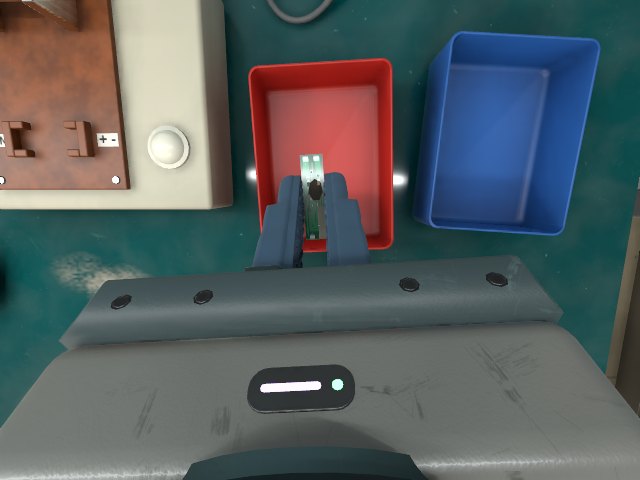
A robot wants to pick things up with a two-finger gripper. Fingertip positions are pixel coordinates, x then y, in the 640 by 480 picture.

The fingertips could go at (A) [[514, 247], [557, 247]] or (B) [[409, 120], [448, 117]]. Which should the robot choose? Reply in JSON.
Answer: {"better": "B", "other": "slips"}

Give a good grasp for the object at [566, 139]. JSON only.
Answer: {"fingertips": [[518, 150], [580, 155]]}

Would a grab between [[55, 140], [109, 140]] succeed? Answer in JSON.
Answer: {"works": true}

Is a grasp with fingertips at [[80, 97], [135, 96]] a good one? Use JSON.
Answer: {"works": false, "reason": "misses"}

